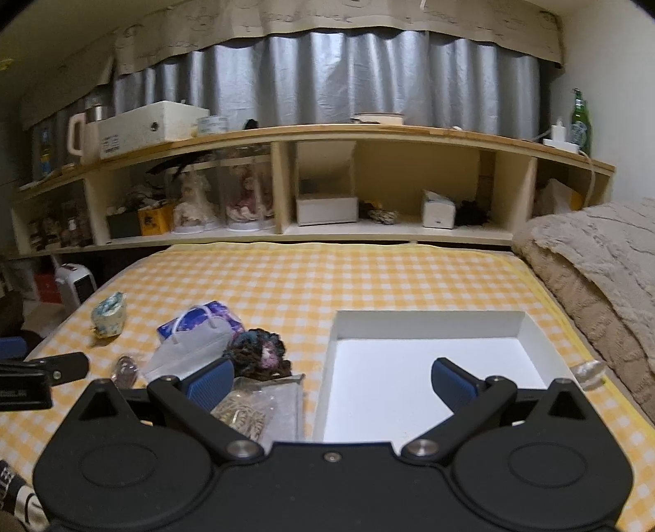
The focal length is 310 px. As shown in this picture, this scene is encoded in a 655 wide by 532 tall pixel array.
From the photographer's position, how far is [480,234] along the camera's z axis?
814 mm

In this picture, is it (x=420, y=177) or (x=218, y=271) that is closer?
(x=218, y=271)

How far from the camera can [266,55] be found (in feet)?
2.979

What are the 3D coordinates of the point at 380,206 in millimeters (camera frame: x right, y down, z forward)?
(170, -193, 969)

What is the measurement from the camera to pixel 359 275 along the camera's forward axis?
2.140 ft

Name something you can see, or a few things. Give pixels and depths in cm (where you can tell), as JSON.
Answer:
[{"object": "beige blanket", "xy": [597, 278], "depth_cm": 40.5}, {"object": "small clear wrapper", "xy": [590, 371]}, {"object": "open white box", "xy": [427, 369]}, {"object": "mask", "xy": [184, 349], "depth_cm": 38.8}]

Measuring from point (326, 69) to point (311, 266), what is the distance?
0.717 meters

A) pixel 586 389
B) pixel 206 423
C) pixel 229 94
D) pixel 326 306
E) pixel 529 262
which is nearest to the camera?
pixel 206 423

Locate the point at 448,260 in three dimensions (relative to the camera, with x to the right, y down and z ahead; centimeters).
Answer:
(28.9, -1.6, 69.8)

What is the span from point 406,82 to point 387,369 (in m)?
0.949

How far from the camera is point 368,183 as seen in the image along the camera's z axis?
98.2 centimetres

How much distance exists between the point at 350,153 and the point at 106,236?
0.907 m

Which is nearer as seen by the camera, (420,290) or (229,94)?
(420,290)

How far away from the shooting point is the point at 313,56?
885 mm

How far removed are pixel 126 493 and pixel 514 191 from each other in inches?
39.82

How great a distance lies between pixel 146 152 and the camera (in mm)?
729

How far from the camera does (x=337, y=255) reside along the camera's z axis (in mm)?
734

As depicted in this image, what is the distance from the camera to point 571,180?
84.4 centimetres
